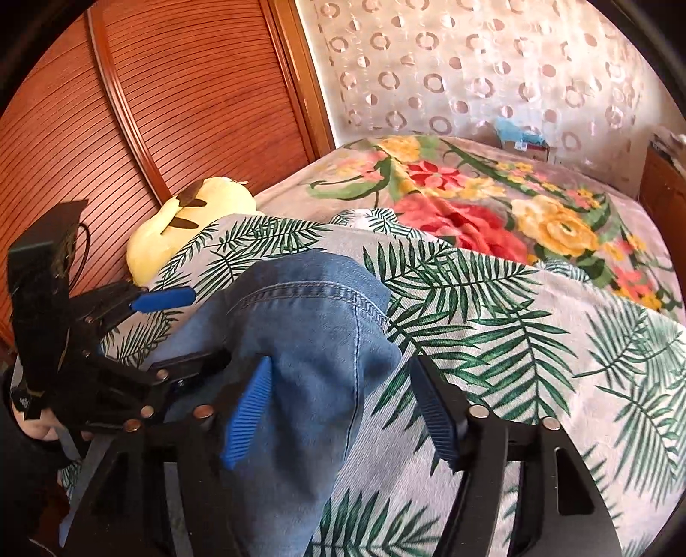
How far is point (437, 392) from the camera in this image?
0.084 m

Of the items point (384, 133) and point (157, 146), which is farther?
point (384, 133)

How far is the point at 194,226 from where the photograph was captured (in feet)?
1.701

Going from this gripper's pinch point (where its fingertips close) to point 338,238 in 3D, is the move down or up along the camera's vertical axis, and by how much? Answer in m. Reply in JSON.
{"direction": "up", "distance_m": 0.085}

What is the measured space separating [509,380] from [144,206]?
0.850m

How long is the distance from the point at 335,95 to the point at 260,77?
1155 mm

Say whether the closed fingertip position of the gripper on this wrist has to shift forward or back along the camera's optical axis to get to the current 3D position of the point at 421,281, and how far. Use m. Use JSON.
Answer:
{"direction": "forward", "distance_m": 0.062}

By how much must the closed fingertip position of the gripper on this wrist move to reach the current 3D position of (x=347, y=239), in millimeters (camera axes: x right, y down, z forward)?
(5, -84, 113)

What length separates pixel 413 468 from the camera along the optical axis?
0.111 m

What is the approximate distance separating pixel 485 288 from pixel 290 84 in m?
1.108

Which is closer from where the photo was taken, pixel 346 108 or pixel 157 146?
pixel 157 146

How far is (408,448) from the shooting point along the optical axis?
11.9 centimetres

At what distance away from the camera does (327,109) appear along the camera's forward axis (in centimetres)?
173.2

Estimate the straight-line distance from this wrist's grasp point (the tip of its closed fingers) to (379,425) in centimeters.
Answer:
4.2

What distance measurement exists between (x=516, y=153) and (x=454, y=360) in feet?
5.063

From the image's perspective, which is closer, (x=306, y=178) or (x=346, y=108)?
(x=306, y=178)

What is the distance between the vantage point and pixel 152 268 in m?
0.473

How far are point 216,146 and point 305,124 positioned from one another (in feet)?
1.487

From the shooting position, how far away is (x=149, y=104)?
0.451 metres

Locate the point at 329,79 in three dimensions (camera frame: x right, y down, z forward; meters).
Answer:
(-0.083, -1.571, 1.506)

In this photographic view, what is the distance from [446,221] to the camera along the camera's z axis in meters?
0.683

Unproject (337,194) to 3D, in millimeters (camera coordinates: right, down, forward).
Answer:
(-8, -313, 821)

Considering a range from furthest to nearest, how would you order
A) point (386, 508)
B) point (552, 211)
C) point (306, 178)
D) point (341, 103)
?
1. point (341, 103)
2. point (306, 178)
3. point (552, 211)
4. point (386, 508)

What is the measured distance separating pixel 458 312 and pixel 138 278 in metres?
0.598

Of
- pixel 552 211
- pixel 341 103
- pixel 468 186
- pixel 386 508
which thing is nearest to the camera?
pixel 386 508

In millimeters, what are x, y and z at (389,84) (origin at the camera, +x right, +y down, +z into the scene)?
(326, -1382, 1362)

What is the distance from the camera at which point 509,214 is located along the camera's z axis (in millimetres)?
671
